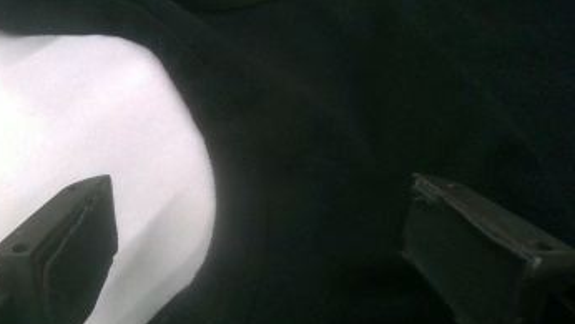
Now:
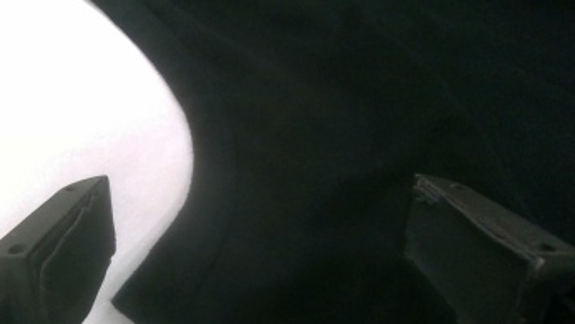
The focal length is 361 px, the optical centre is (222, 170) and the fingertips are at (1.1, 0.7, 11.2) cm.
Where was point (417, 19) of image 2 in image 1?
[452, 22]
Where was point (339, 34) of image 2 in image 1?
[363, 41]
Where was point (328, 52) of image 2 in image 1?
[350, 63]
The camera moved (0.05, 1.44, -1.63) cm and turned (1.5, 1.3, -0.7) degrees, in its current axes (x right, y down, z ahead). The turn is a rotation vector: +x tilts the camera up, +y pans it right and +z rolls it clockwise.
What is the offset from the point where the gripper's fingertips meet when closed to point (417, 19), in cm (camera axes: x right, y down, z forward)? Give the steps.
In image 1: (452, 22)
Lens distortion: small
Without the rotation = (452, 22) rotated by (-1.5, -1.3, 0.7) degrees = (440, 38)
Parallax in x = 440 - 417 = 23 px
Pixels from centre = 440 - 222 = 218 px
Depth = (focal length * move right - pixels from centre * move ahead) / parallax = (361 * 0.05 - 218 * (-1.63)) / 23 = (18.05 - (-355.34)) / 23 = 373.39 / 23 = 16.2 cm
Right of the camera ~ 8.9 cm
Down from the camera ~ -6.9 cm
From the fingertips = (right, down, depth) - fingertips = (8.9, -6.9, 16.2) - (1.1, 0.7, 11.2) = (7.8, -7.6, 5.0) cm
Would the fingertips close on that exact spot? no
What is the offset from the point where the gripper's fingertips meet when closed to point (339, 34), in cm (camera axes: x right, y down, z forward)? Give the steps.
In image 1: (363, 41)
Lens distortion: small
Without the rotation = (363, 41) rotated by (-1.5, -1.3, 0.7) degrees = (354, 54)
Parallax in y = 54 - 34 = 20 px
Pixels from centre = 54 - 170 = -116 px
Depth = (focal length * move down - pixels from centre * move ahead) / parallax = (361 * 1.44 - (-116) * (-1.63)) / 20 = (519.84 - 189.08) / 20 = 330.76 / 20 = 16.5 cm
Right of the camera = (x - centre x) * depth / focal length = (339 - 222) * 16.5 / 361 = 5.3 cm
Down from the camera = (y - centre y) * depth / focal length = (34 - 170) * 16.5 / 361 = -6.2 cm
From the fingertips = (right, down, depth) - fingertips = (5.3, -6.2, 16.5) - (1.1, 0.7, 11.2) = (4.2, -6.9, 5.3) cm
Would the fingertips close on that exact spot? no
